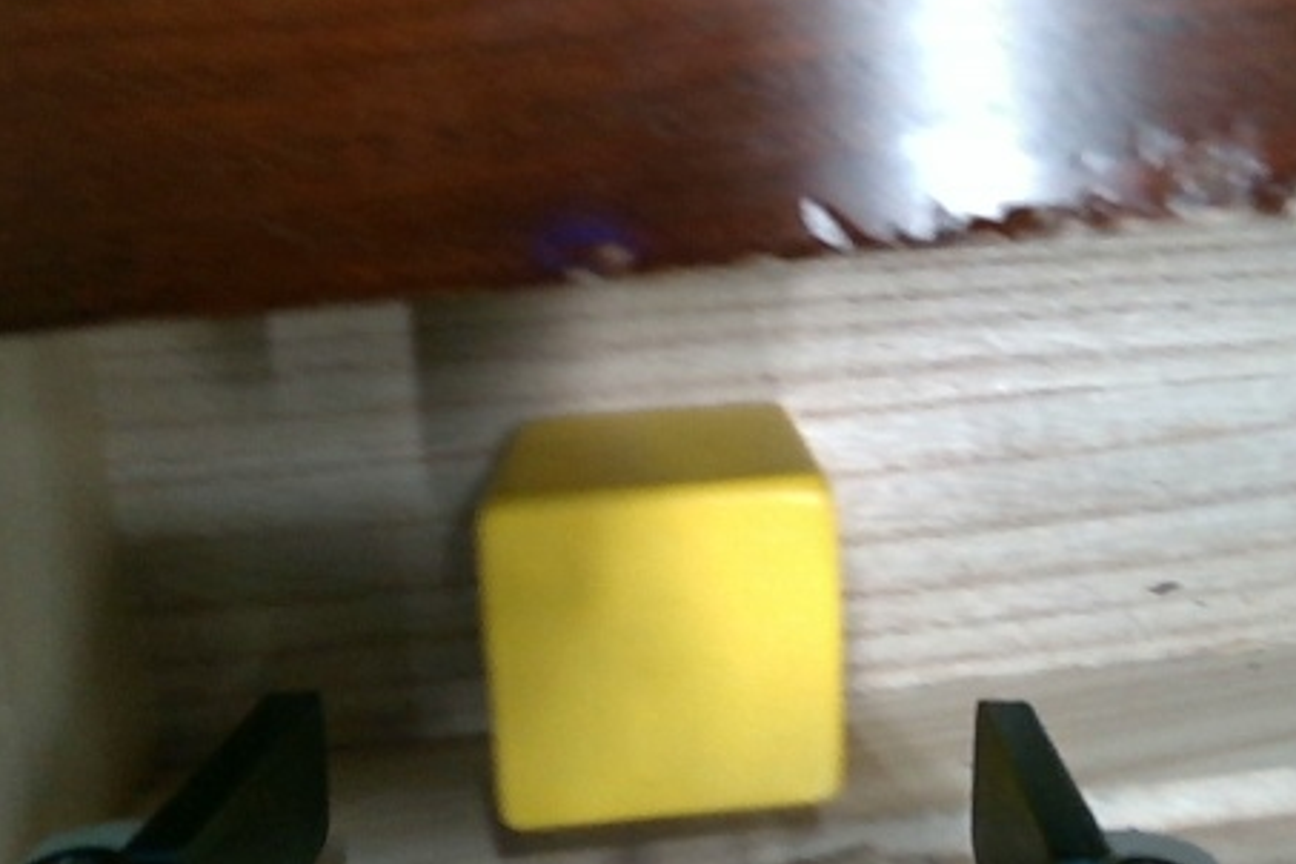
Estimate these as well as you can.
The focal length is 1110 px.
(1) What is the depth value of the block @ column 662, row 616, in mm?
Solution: 162 mm
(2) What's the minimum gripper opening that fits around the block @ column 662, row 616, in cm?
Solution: 5.3 cm
